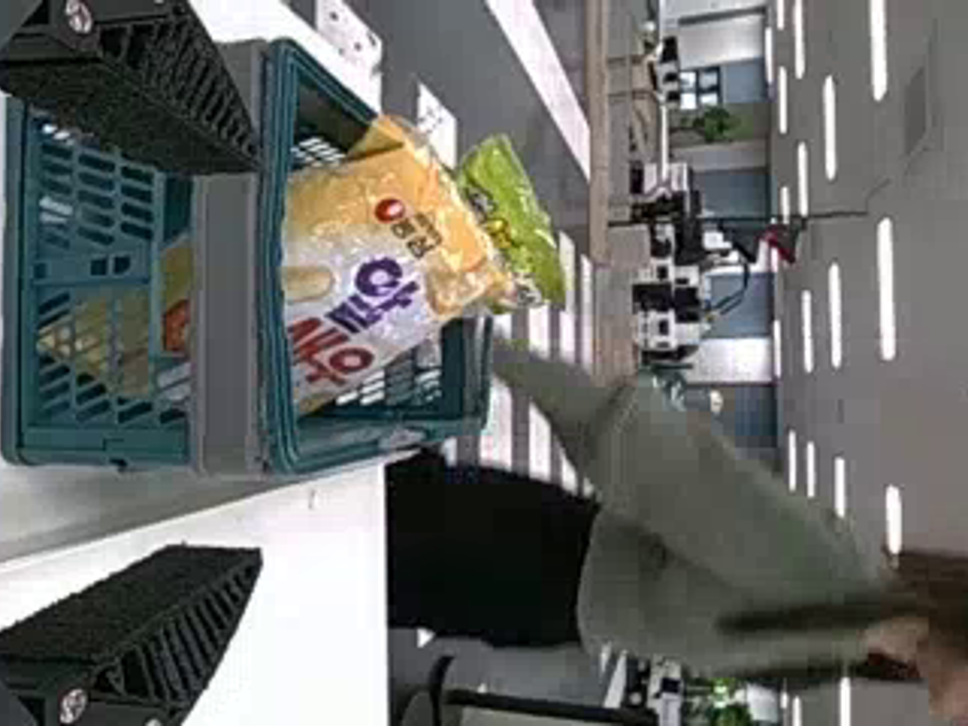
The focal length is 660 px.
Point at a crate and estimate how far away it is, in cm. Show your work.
Pixel: (125, 400)
Opposite edges: (246, 43), (246, 476)
Apparent span = 476 − 43 = 433 px
Physical span ≈ 19.3 cm
Depth = focal length × physical span ÷ apparent span = 660 × 19.3 ÷ 433 = 29.4 cm
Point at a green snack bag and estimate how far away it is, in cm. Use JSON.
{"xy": [494, 179], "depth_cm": 41.8}
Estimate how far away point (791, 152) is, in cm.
1025.4
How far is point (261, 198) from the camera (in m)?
0.288
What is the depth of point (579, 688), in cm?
557.7
